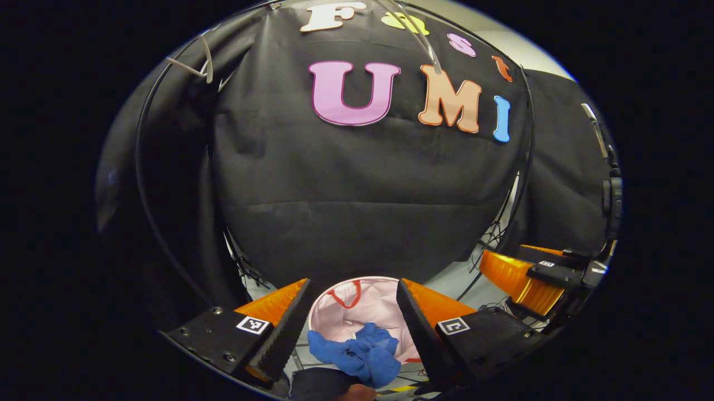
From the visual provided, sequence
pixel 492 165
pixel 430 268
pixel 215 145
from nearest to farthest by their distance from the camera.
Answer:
pixel 215 145, pixel 492 165, pixel 430 268

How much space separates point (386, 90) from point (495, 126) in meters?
0.506

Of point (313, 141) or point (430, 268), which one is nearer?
point (313, 141)

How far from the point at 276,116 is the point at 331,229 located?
463 millimetres

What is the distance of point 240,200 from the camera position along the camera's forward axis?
0.490m

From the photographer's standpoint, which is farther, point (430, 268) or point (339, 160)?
point (430, 268)

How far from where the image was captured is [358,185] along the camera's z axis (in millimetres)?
575

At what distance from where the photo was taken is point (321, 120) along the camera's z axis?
49.0cm

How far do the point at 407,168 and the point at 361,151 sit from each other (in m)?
0.170

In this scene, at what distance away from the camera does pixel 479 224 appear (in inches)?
28.68

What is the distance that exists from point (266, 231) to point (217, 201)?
8.27 inches

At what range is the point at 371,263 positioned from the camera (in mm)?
701

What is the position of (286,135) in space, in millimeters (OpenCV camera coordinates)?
(-213, -240, 481)

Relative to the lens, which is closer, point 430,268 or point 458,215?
point 458,215

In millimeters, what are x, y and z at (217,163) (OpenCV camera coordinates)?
(-441, -145, 425)

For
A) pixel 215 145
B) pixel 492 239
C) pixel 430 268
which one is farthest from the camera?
pixel 492 239

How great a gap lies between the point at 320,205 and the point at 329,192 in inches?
2.24

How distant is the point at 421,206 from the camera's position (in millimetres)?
641

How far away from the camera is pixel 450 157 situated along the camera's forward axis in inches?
22.75

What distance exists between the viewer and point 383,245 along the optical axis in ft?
2.224

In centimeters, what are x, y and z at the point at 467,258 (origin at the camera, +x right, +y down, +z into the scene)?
(82.0, 45.9, 108.0)

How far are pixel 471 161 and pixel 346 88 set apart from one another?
557 mm

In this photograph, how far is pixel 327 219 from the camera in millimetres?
590
